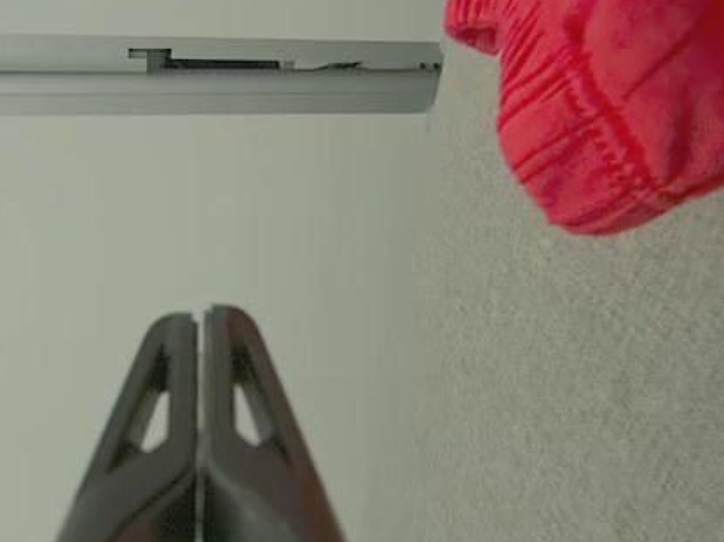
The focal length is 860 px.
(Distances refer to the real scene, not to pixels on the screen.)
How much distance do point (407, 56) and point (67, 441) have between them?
0.503 m

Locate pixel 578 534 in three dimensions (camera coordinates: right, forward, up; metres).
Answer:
(0.059, 0.268, -0.073)

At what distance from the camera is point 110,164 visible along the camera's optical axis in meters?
0.716

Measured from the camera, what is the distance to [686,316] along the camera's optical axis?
0.706 feet

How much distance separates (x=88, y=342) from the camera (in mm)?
800

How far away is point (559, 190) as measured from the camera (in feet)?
0.473

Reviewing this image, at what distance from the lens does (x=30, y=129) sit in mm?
683

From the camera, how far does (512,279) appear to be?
0.319 meters

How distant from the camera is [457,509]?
378 mm

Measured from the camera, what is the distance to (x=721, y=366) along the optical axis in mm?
204

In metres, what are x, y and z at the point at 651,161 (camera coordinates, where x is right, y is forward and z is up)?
(0.041, 0.134, 0.016)

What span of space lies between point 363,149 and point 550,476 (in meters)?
0.506

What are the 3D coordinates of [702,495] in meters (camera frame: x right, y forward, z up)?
(0.072, 0.212, -0.048)

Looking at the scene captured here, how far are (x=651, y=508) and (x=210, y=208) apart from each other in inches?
22.63

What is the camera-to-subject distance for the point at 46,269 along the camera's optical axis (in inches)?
29.59
